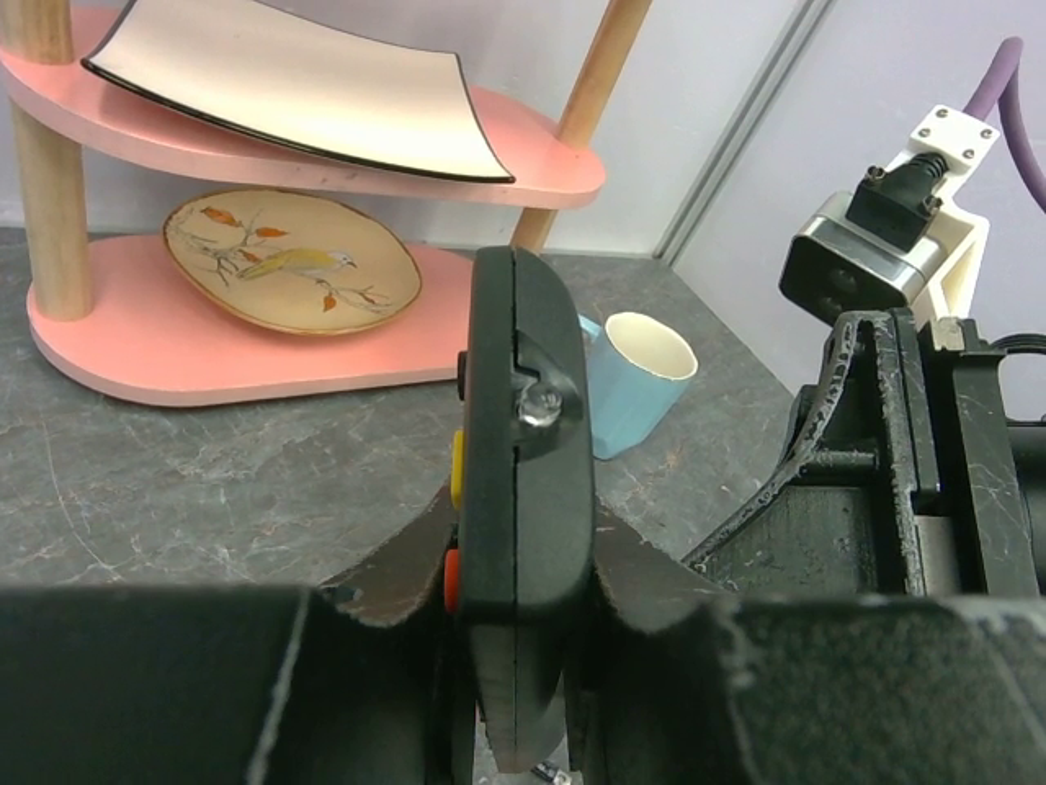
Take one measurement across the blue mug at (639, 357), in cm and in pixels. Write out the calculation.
Physical size ≈ 10.3 cm
Opposite edges: (635, 313), (648, 435)
Size in pixels = sqrt((648 - 635)^2 + (435 - 313)^2) = 123 px
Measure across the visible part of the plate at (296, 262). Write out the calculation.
Physical size ≈ 19.5 cm
Opposite edges: (165, 241), (420, 283)
Size in pixels = sqrt((420 - 165)^2 + (283 - 241)^2) = 258 px
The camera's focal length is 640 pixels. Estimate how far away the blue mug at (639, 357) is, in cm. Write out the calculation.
Depth = focal length * physical size / size in pixels = 640 * 10.3 / 123 = 53.6 cm
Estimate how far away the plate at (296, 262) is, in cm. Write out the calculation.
Depth = focal length * physical size / size in pixels = 640 * 19.5 / 258 = 48.4 cm
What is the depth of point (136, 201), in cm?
55.2
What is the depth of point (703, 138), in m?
0.849
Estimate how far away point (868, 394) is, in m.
0.162
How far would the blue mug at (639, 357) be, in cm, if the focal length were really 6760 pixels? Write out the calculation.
Depth = focal length * physical size / size in pixels = 6760 * 10.3 / 123 = 566.1 cm
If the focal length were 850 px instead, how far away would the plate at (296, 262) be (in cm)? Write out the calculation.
Depth = focal length * physical size / size in pixels = 850 * 19.5 / 258 = 64.2 cm
